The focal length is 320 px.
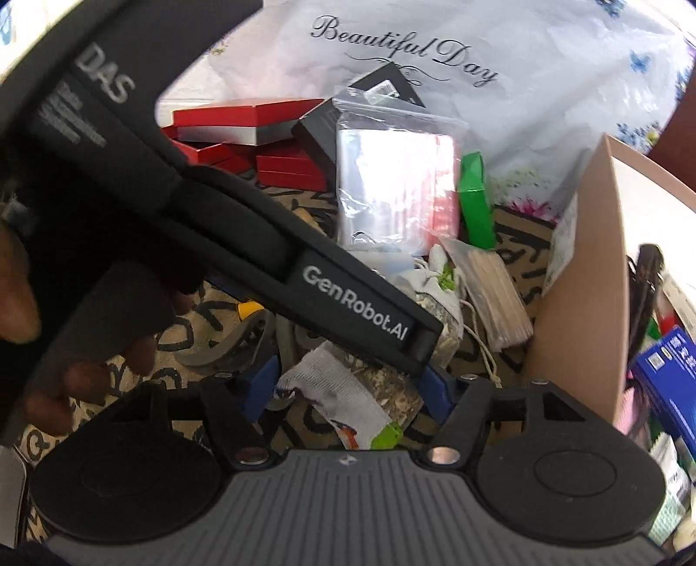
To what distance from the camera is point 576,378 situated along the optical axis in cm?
10.9

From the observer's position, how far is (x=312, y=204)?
0.285 meters

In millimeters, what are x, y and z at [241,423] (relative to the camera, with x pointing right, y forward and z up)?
(-25, 68, -32)

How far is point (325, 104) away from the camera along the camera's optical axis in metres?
0.214

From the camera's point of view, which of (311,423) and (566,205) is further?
(566,205)

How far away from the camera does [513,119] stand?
0.223 m

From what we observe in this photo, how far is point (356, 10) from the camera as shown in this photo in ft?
0.666

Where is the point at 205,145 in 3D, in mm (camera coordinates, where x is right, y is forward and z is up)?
(-145, 282, 141)

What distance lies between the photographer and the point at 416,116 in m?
0.221

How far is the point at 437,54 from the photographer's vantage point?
0.696 ft

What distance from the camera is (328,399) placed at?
0.147m

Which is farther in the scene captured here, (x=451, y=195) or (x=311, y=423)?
(x=451, y=195)

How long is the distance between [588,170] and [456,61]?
13.6 centimetres

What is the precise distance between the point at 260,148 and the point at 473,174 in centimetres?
19.4

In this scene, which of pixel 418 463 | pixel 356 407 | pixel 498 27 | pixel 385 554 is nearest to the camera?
pixel 385 554

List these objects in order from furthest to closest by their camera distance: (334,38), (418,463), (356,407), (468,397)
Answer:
(334,38)
(356,407)
(468,397)
(418,463)

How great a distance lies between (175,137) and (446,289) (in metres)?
0.322

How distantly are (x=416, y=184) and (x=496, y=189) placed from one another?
0.386 ft

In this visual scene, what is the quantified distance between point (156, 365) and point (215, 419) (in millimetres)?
169

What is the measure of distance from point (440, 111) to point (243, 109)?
0.171m

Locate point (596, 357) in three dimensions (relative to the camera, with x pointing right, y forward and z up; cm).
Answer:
(9.7, 9.8, -2.8)

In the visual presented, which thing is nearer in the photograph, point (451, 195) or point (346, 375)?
point (346, 375)

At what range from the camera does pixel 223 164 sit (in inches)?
10.90
